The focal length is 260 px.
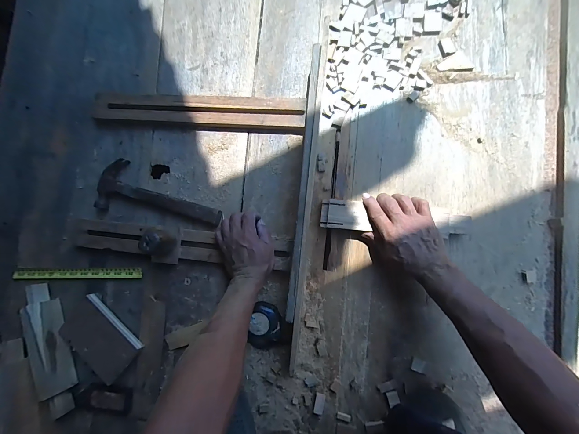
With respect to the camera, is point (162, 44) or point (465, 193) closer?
point (465, 193)

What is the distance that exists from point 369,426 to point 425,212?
0.382 meters

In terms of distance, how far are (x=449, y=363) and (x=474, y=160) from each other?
0.361m

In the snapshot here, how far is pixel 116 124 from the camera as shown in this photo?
1.867 feet

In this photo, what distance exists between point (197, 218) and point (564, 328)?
67.6cm

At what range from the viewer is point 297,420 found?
47.5 centimetres

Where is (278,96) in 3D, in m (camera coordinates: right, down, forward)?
(-0.021, -0.242, 0.526)

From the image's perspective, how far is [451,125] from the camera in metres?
0.486

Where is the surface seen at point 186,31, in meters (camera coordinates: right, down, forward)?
(-0.227, -0.408, 0.577)

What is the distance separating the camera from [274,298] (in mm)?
494

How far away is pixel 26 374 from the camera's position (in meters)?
0.501

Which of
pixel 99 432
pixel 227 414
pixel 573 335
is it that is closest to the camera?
pixel 227 414

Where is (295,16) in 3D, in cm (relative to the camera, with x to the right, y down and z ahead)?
(1.3, -42.1, 55.0)

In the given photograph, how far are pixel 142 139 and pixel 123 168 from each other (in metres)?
0.072

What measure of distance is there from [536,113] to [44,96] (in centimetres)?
101.5

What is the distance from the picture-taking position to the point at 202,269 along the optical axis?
52.0 cm

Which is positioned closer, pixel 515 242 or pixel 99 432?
pixel 515 242

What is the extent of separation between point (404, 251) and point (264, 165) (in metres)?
0.301

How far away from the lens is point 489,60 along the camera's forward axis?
0.493m

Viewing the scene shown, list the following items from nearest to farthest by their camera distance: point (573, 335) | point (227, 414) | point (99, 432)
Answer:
point (227, 414) → point (573, 335) → point (99, 432)

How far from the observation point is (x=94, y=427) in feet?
1.733

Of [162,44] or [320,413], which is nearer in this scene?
[320,413]

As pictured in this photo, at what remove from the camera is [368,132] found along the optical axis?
50.6 cm
